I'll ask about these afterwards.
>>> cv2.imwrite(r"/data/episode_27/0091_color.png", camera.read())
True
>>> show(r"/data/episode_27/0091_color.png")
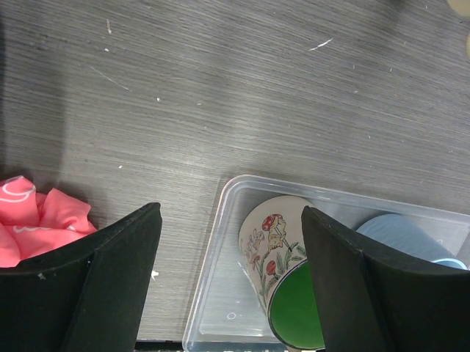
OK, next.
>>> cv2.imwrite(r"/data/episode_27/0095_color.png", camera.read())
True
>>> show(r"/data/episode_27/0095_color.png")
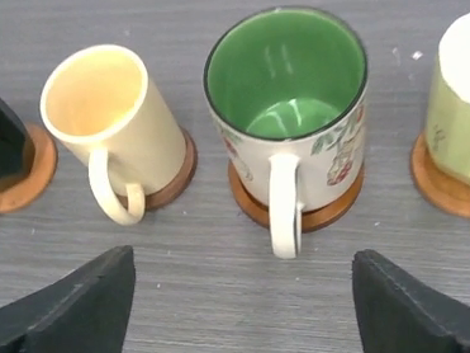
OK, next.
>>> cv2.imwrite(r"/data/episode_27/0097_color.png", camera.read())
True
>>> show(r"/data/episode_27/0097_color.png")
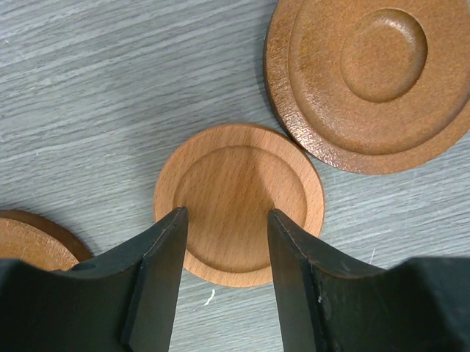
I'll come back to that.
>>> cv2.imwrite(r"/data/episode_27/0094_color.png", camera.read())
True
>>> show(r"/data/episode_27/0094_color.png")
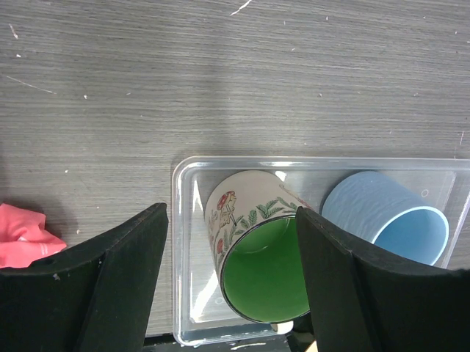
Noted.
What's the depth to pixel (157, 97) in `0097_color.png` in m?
0.145 m.
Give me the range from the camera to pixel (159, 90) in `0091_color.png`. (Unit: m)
0.255 m.
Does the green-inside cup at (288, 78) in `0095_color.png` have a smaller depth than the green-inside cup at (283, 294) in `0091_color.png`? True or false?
False.
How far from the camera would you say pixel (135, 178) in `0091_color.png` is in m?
0.278 m.
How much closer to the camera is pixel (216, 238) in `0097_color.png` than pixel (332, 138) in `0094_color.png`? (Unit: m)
0.163 m.
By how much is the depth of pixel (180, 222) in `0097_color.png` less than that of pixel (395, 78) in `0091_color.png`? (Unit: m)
0.169 m.
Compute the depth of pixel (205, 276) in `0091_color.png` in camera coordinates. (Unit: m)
0.334 m.
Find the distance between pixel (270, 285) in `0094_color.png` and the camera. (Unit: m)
0.267 m.
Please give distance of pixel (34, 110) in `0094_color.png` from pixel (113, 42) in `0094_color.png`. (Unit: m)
0.090 m.
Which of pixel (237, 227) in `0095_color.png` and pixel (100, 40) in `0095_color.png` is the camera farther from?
Pixel (100, 40) in `0095_color.png`.
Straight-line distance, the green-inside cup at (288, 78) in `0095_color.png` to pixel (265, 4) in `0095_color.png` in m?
0.162 m.
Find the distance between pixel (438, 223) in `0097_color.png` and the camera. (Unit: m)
0.160 m.
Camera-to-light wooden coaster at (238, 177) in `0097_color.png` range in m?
0.147 m.
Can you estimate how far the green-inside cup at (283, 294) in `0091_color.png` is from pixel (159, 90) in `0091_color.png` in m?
0.200 m.
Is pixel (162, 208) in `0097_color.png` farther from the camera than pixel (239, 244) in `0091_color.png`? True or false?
False.
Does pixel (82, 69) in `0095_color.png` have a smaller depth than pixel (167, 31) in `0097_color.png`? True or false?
False.
